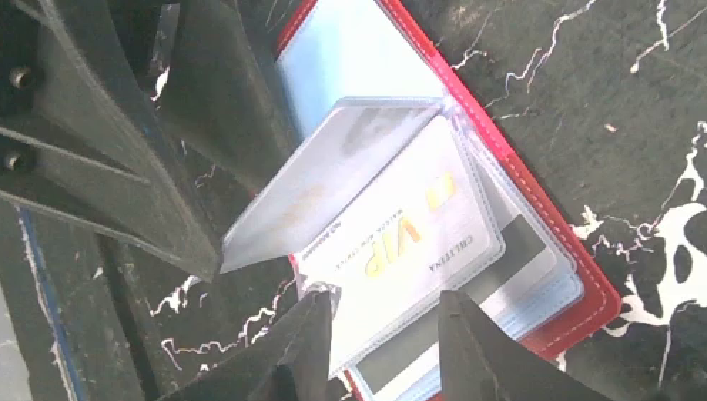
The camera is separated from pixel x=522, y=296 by 0.175 m.
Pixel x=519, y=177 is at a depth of 0.178 m.
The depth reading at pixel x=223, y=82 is 0.217 m.
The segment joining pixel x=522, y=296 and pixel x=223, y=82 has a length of 0.123 m.
